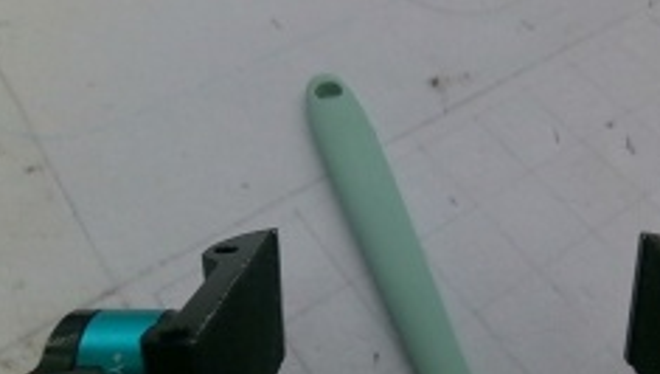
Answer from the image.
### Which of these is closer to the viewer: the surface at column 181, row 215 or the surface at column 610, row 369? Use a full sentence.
Between the surface at column 610, row 369 and the surface at column 181, row 215, the nearer to the camera turns out to be the surface at column 610, row 369.

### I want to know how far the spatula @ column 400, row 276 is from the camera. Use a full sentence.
The range from the camera to the spatula @ column 400, row 276 is 14.2 centimeters.

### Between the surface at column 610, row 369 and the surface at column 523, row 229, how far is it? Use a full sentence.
The 3D distance between the surface at column 523, row 229 and the surface at column 610, row 369 comes to 4.1 centimeters.

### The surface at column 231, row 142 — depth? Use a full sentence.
Seen from the camera, the surface at column 231, row 142 lies at a depth of 17.4 centimeters.

